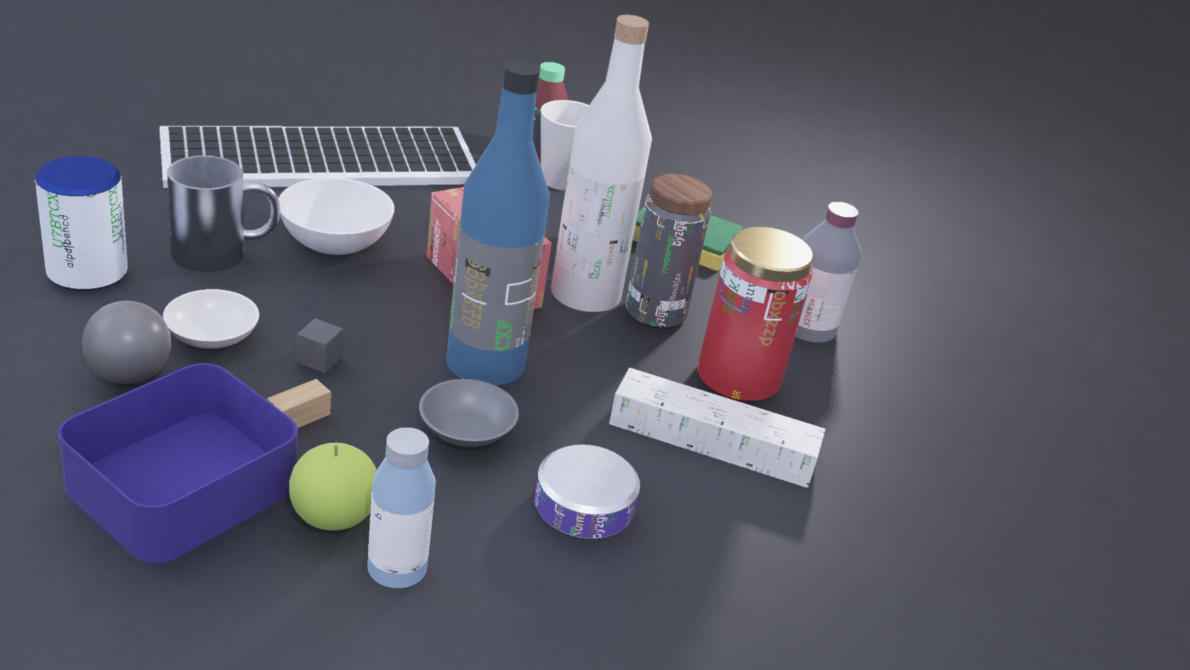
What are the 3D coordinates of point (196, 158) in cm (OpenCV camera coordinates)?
(-39.9, -17.7, 124.3)

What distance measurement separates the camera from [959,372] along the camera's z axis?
1298 millimetres

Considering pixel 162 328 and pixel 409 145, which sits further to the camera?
pixel 409 145

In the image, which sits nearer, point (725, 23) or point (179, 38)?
point (179, 38)

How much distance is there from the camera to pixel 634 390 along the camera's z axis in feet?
3.689

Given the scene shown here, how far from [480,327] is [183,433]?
0.889 feet

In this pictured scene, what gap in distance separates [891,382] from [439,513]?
0.509 m

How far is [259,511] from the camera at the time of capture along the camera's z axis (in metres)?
0.979

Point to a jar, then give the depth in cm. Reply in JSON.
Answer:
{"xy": [668, 250], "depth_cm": 122.3}

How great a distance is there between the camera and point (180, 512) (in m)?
0.907

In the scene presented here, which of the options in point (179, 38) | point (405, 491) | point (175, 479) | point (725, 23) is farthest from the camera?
point (725, 23)

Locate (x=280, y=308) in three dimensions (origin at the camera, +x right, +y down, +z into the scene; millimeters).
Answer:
(-307, -26, 1212)

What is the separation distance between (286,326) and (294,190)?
201mm

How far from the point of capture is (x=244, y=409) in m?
1.031

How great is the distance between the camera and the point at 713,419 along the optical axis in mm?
1106

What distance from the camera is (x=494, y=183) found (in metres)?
1.052

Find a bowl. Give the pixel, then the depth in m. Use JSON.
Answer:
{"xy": [336, 214], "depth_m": 1.353}

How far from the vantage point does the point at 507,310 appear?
3.656ft

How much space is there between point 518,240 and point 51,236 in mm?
447
